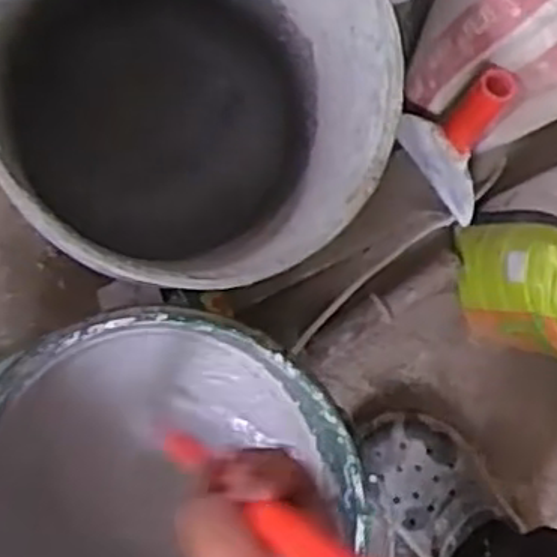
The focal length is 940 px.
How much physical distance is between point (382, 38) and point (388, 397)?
0.448m

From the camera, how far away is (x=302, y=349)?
0.959 m

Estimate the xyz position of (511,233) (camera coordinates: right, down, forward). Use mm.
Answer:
(226, -44, 925)

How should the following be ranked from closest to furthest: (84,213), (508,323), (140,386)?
(84,213) → (140,386) → (508,323)

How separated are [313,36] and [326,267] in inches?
10.89

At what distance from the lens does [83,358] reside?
2.739 feet

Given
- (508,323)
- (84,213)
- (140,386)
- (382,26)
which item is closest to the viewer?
(382,26)

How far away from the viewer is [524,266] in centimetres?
90.8

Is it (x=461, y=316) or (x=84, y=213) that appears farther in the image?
(x=461, y=316)

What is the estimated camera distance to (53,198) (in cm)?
79.8

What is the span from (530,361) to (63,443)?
52.3cm

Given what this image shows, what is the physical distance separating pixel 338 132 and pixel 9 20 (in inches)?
11.14

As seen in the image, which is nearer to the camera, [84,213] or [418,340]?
[84,213]

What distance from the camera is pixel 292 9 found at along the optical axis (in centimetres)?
83.0

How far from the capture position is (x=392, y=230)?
1.025 meters

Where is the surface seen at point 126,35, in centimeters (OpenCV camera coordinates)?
(-13.6, -21.9, 84.2)

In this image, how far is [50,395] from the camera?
806mm

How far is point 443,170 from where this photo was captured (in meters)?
0.986

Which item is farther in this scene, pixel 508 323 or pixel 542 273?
pixel 508 323

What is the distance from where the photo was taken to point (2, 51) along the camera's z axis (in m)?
0.672

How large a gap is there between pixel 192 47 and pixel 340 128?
0.660 feet

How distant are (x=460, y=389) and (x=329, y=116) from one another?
386 mm

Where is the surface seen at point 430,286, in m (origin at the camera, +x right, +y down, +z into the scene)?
(0.161, 0.008, 1.010)
